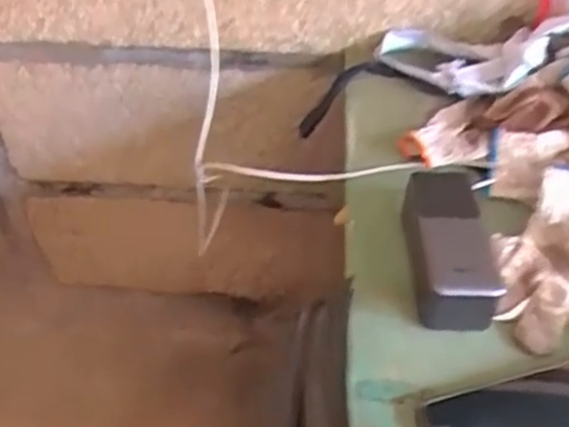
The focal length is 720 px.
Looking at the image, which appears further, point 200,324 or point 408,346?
point 200,324

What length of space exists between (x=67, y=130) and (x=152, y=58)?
15.9 cm

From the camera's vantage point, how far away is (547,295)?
572 millimetres

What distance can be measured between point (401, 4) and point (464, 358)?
1.401 ft

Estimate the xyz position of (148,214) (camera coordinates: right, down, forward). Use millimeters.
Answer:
(-210, 2, 1101)

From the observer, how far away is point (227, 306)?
1.225 meters

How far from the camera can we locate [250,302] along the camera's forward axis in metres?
1.200

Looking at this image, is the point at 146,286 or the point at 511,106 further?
the point at 146,286

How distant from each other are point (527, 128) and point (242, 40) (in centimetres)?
34.7

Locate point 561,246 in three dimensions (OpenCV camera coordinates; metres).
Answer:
(0.224, 0.026, 0.601)

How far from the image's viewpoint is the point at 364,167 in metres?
0.701

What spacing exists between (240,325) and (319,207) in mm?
307

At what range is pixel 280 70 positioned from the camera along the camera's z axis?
881 millimetres

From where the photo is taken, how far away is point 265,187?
1027 millimetres

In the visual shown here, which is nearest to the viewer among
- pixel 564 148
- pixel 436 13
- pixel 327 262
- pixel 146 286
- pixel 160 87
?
pixel 564 148

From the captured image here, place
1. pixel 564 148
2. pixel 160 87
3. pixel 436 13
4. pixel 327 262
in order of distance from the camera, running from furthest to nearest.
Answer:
pixel 327 262, pixel 160 87, pixel 436 13, pixel 564 148

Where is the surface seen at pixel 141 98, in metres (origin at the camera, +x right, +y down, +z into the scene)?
(-0.183, -0.147, 0.909)

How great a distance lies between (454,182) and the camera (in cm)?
59.4

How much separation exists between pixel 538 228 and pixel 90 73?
1.849 ft

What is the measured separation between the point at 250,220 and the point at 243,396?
1.281ft

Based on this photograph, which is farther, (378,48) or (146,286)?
(146,286)

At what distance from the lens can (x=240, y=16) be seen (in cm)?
82.1

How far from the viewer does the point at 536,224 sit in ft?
2.002
